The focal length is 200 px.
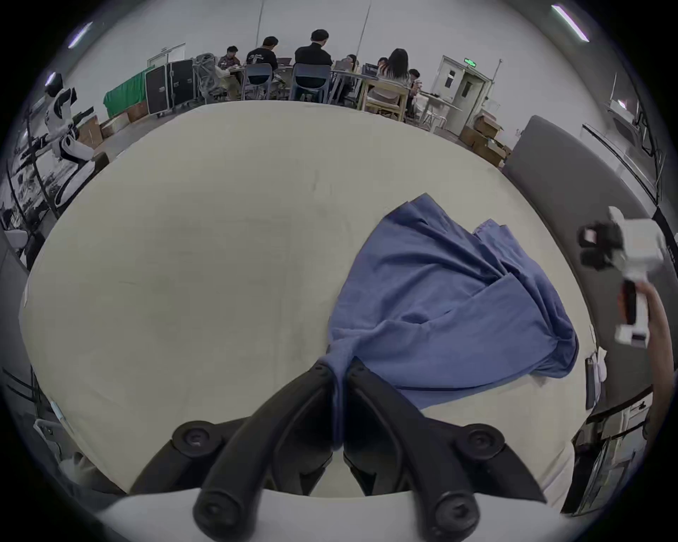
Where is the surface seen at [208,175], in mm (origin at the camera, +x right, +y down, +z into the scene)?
(-268, -199, 325)

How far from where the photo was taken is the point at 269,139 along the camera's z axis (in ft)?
1.482

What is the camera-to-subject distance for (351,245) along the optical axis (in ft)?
0.903

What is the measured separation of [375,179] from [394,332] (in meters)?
0.344

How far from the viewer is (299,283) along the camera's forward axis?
8.96 inches

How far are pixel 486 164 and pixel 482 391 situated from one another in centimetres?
124.9

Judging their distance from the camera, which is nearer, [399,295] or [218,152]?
[399,295]

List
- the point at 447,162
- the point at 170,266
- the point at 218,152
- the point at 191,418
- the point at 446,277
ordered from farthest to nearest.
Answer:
the point at 447,162 > the point at 218,152 > the point at 446,277 > the point at 170,266 > the point at 191,418

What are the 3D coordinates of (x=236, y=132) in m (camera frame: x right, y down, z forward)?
(-0.322, -0.437, 0.474)

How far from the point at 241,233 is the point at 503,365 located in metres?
0.381

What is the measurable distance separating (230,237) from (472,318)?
0.327 m

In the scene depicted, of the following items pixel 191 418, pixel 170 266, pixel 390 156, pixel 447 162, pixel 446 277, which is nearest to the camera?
pixel 191 418

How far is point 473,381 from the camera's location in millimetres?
159

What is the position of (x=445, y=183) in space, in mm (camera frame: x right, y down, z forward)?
(302, -251, 483)

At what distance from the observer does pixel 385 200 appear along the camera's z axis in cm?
35.8

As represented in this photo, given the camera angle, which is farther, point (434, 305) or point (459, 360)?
point (434, 305)

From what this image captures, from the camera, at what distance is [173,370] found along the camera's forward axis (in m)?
0.142

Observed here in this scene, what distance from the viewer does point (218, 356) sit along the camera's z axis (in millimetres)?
164

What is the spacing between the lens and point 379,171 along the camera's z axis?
1.400 feet

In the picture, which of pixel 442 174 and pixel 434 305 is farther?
pixel 442 174

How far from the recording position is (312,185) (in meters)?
0.344

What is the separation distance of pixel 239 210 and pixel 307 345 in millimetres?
228

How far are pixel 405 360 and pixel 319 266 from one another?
0.145 metres
